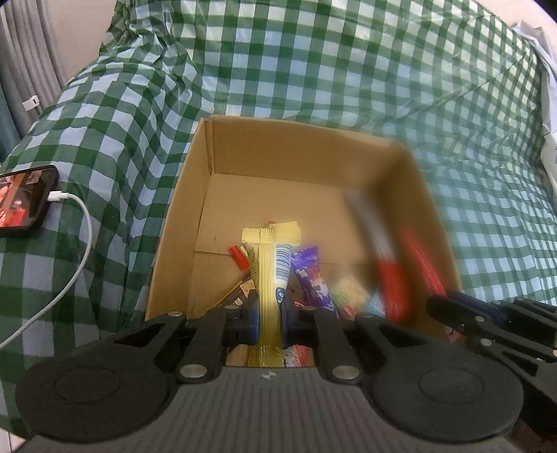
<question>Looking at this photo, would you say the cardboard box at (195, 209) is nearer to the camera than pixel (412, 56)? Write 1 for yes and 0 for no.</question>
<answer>1</answer>
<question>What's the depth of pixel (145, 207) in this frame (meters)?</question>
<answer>0.365</answer>
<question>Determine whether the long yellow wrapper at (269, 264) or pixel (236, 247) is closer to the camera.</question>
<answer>long yellow wrapper at (269, 264)</answer>
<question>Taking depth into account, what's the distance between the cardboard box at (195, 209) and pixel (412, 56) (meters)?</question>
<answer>0.574</answer>
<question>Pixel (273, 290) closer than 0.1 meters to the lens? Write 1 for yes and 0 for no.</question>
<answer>0</answer>
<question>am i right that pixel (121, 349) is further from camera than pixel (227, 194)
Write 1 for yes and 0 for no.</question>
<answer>0</answer>
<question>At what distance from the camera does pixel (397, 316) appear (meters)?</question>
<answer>0.255</answer>
